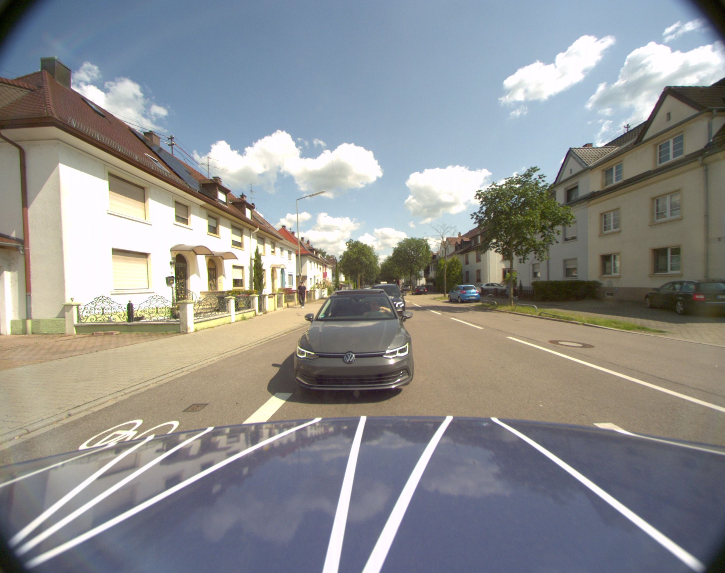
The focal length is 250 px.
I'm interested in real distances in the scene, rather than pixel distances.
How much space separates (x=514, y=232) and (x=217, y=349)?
16.8 m

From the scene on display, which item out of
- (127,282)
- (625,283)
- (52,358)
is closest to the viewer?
(52,358)

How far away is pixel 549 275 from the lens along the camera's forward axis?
23.2 metres

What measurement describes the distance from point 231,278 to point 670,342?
20.6 m

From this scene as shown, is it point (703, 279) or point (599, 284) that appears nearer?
point (703, 279)

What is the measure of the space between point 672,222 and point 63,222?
87.6ft

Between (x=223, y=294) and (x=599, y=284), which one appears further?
(x=599, y=284)

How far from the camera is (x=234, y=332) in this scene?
29.4 feet

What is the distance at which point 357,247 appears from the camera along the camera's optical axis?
2783cm

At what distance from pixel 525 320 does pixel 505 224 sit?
5.37 meters

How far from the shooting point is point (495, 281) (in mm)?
35624

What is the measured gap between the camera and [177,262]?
42.8 ft

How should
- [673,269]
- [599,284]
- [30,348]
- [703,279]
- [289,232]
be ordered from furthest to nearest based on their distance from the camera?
1. [289,232]
2. [599,284]
3. [673,269]
4. [703,279]
5. [30,348]

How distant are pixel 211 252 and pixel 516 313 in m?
17.6

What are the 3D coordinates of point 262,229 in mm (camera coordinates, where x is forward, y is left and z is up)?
(21099, 8393, 4947)

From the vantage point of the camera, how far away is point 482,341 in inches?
280

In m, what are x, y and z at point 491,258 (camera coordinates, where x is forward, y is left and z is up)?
(35.52, -17.79, 4.31)

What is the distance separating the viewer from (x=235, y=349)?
681 cm

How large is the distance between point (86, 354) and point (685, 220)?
82.0 ft

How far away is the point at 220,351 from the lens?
6616mm

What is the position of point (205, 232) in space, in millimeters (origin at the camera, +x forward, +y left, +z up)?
(14744, 9200, 3297)

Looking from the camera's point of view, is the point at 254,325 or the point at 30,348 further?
the point at 254,325

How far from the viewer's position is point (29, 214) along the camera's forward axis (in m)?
7.82
